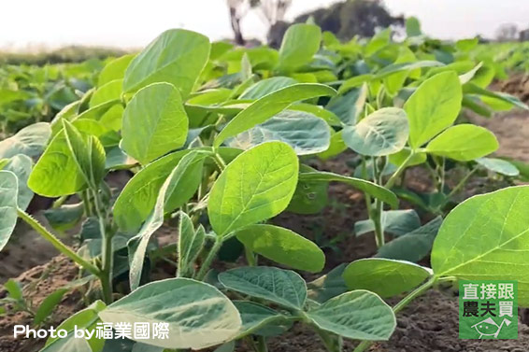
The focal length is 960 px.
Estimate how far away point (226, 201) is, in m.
0.488
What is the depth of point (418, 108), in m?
0.628
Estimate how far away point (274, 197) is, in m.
0.483
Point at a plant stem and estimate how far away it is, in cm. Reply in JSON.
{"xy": [105, 251], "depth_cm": 58.7}
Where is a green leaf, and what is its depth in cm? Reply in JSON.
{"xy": [179, 312], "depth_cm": 43.3}
